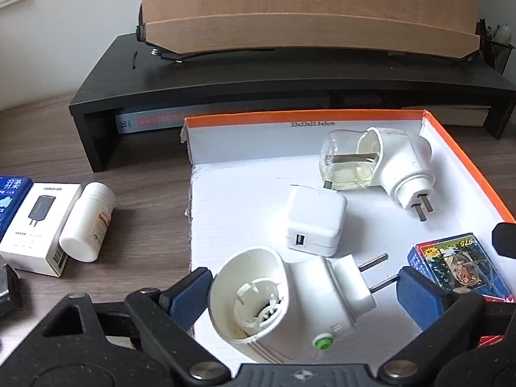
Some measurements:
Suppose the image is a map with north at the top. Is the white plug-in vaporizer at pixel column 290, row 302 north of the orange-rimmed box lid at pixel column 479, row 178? no
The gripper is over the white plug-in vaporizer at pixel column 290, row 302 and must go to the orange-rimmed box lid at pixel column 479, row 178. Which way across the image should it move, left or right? right
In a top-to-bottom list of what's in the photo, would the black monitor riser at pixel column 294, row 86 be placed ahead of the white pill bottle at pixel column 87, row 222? yes
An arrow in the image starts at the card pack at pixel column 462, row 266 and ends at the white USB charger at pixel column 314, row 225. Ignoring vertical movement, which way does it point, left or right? left
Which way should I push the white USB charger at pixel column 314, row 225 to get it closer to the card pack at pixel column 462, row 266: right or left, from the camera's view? right
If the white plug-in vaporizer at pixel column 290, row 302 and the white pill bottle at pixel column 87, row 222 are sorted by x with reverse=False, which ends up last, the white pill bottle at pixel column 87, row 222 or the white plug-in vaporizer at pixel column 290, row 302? the white plug-in vaporizer
